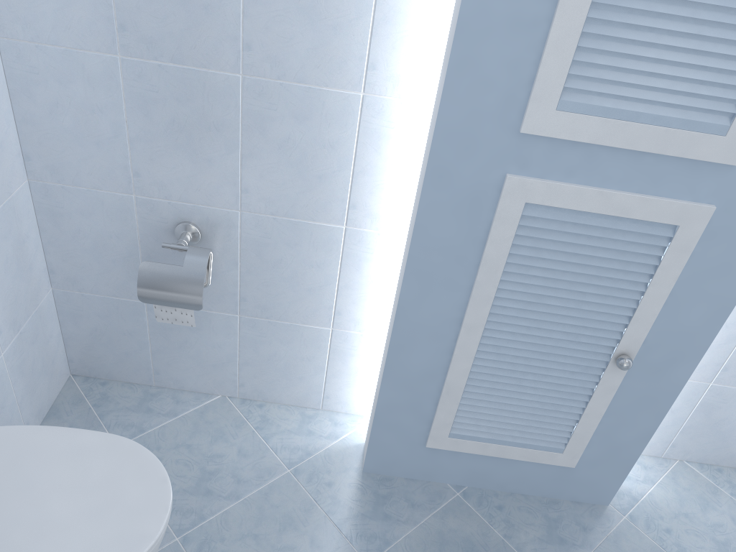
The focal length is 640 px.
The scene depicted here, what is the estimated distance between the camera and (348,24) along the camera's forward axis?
1241 mm

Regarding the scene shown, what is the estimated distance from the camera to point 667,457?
1955 millimetres

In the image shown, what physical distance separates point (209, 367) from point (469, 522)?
33.2 inches

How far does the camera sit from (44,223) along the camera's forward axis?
62.2 inches

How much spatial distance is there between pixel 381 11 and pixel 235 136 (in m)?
0.42

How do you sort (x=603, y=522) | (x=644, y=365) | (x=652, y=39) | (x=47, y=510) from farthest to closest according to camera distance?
(x=603, y=522)
(x=644, y=365)
(x=47, y=510)
(x=652, y=39)

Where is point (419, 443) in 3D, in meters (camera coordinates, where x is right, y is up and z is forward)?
(0.14, -0.44, 1.68)

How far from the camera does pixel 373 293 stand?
1644 mm

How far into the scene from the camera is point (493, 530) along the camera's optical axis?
169cm

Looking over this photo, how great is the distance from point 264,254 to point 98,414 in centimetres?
71

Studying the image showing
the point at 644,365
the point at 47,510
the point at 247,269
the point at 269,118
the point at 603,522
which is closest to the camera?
the point at 47,510

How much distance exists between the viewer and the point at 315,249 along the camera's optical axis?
5.16ft

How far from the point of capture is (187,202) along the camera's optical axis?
1.51m

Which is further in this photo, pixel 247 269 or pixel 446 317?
pixel 247 269

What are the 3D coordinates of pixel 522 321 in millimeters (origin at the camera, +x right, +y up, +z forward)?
(339, -100, 1403)

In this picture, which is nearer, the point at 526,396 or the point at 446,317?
the point at 446,317

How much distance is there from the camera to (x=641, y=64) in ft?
3.45

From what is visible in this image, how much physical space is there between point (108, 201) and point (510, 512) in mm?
1320

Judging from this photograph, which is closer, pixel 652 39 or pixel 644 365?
pixel 652 39

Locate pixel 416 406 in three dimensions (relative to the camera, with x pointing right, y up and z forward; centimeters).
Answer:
(12, -33, 160)

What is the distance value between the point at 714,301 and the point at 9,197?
1559 mm

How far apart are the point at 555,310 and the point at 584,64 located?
53 centimetres

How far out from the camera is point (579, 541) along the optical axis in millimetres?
1694
